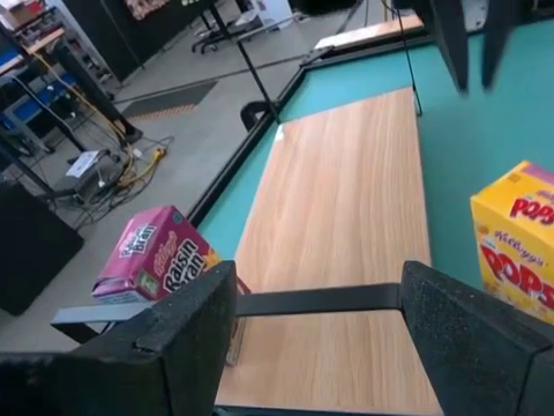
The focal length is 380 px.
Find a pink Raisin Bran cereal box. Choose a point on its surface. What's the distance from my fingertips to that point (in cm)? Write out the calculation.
Where the fingertips would meet: pixel (321, 277), depth ≈ 11.0 cm
Pink Raisin Bran cereal box: pixel (163, 254), depth ≈ 25.7 cm
Forward = object depth - fingertip depth = 25.7 - 11.0 = 14.7 cm
Right of the fingertips ≈ -9.5 cm
Down from the fingertips ≈ 1.0 cm
Total distance = √(forward² + right² + down²) = √(14.7² + (-9.5)² + 1.0²) = 17.5 cm
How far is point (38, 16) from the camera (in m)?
4.455
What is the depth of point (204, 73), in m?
4.172
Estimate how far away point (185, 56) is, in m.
5.058
